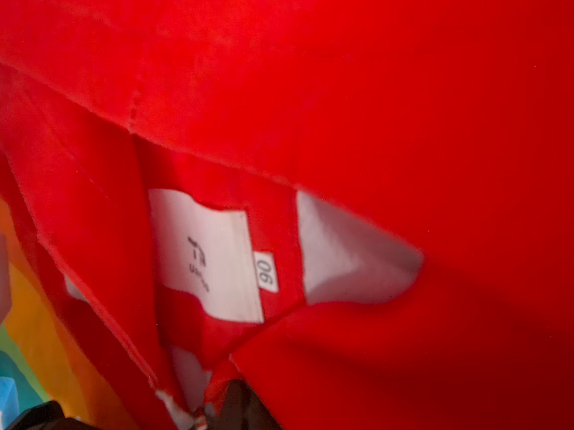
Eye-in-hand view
Operator: tool tip to the label seen at (x=204, y=245), distance please
Robot: 4.2cm
Operator: Which way should you move, and how far in each direction, so you point directly at the small size tag seen at (x=264, y=260)?
Robot: 0.1cm right, 3.5cm up
Operator: How far must you still advance to be level with the small size tag seen at (x=264, y=260)?
Robot: 1.0cm
